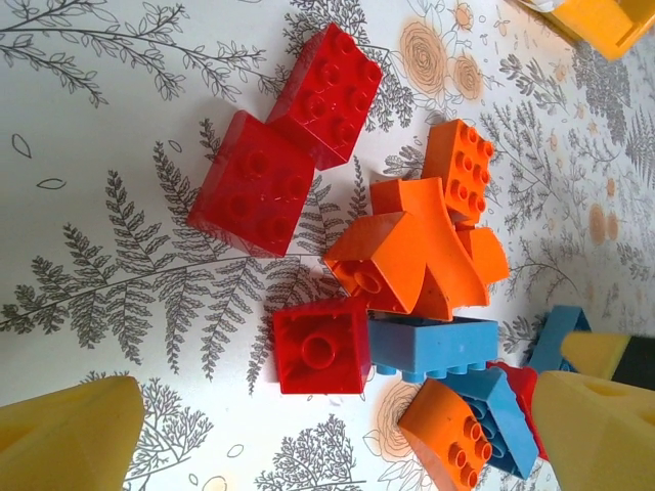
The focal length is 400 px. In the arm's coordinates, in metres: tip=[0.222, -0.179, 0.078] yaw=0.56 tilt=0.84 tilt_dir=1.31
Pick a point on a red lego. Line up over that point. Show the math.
Red lego: pixel (323, 102)
Spot straight below the gripper: (223, 352)
Offset right in the image: about 0.027 m
Offset up in the image: about 0.093 m
Image right, in the arm's axes = (cos(yaw), sin(yaw)) = (cos(0.56), sin(0.56)) = (0.847, 0.531)
Image up, in the arm's axes = (-sin(yaw), cos(yaw)) = (-0.531, 0.847)
Move = offset right * image right + offset up * image up = 0.027 * (0.847, 0.531) + 0.093 * (-0.531, 0.847) = (-0.027, 0.093) m
New position = tip + move = (0.222, -0.179) + (-0.027, 0.093) = (0.195, -0.086) m
Length of the move = sqrt((-0.027)^2 + 0.093^2) = 0.097 m
Lined up to begin with (within 0.02 m)? 0.097 >= 0.02, so no
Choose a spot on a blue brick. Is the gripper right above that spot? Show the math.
Blue brick: pixel (485, 389)
Spot straight below the gripper: (223, 352)
Offset right in the image: about 0.125 m
Offset up in the image: about -0.030 m
Image right, in the arm's axes = (cos(yaw), sin(yaw)) = (cos(0.56), sin(0.56)) = (0.847, 0.531)
Image up, in the arm's axes = (-sin(yaw), cos(yaw)) = (-0.531, 0.847)
Move = offset right * image right + offset up * image up = 0.125 * (0.847, 0.531) + (-0.030) * (-0.531, 0.847) = (0.122, 0.041) m
New position = tip + move = (0.222, -0.179) + (0.122, 0.041) = (0.344, -0.138) m
Length of the move = sqrt(0.122^2 + 0.041^2) = 0.129 m
Lined up (within 0.02 m)? 0.129 >= 0.02, so no
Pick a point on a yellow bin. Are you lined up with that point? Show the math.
Yellow bin: pixel (610, 25)
Spot straight below the gripper: (223, 352)
Offset right in the image: about 0.284 m
Offset up in the image: about 0.215 m
Image right, in the arm's axes = (cos(yaw), sin(yaw)) = (cos(0.56), sin(0.56)) = (0.847, 0.531)
Image up, in the arm's axes = (-sin(yaw), cos(yaw)) = (-0.531, 0.847)
Move = offset right * image right + offset up * image up = 0.284 * (0.847, 0.531) + 0.215 * (-0.531, 0.847) = (0.126, 0.333) m
New position = tip + move = (0.222, -0.179) + (0.126, 0.333) = (0.348, 0.154) m
Length of the move = sqrt(0.126^2 + 0.333^2) = 0.356 m
Lined up (within 0.02 m)? 0.356 >= 0.02, so no
